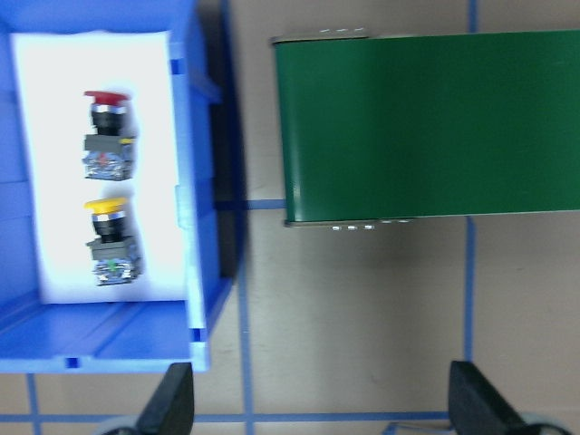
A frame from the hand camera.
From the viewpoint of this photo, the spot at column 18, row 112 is 393 mm away.
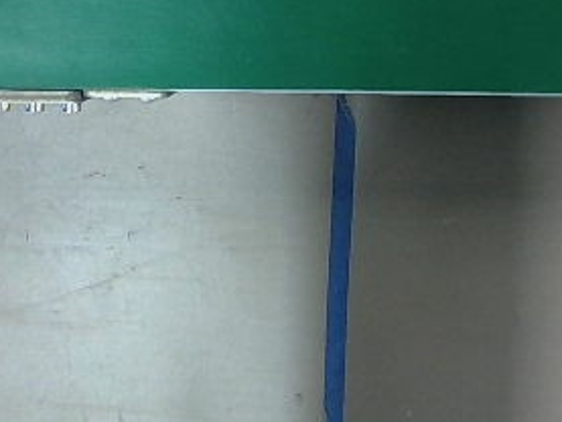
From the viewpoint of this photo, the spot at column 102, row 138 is 446 mm away.
